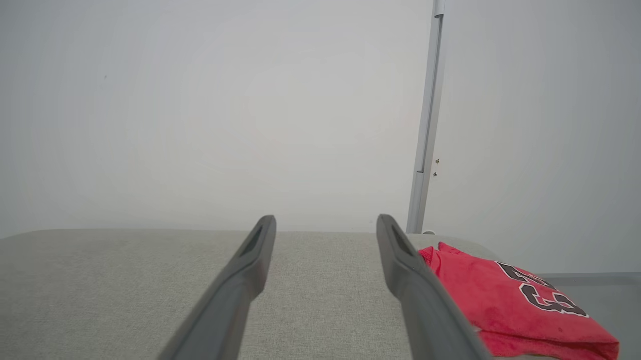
From the camera's viewpoint, the farther of the spot at (346, 90) and the spot at (480, 196) is the spot at (480, 196).
Depth comparison of the spot at (472, 20) and the spot at (493, 187): the farther is the spot at (493, 187).
Of the spot at (563, 227) and the spot at (238, 134), the camera is closer to the spot at (238, 134).
The straight-line distance between the spot at (241, 15) and the spot at (480, 196) is 79.0 centimetres.
Seen from the camera, the spot at (241, 15) lies at a depth of 54.5 centimetres.
